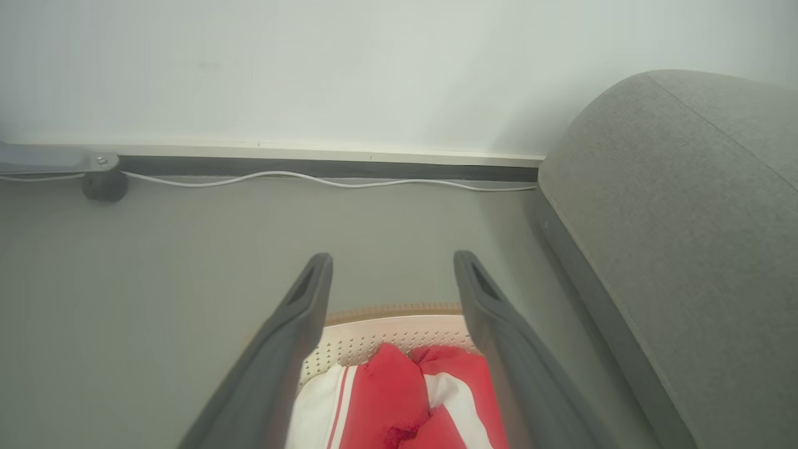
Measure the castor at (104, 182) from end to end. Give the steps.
Actual size ~ 5.2 cm
Opposite edges: (103, 172), (107, 202)
Size in pixels = sqrt((107 - 103)**2 + (202 - 172)**2) = 30 px
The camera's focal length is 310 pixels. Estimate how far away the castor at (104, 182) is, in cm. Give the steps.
Distance from the camera = focal length * actual size / size in pixels = 310 * 5.2 / 30 = 53.7 cm
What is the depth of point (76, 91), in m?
0.44
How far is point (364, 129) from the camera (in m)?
0.59
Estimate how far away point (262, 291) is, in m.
0.48
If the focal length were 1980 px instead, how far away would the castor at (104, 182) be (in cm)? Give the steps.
Distance from the camera = focal length * actual size / size in pixels = 1980 * 5.2 / 30 = 343.2 cm
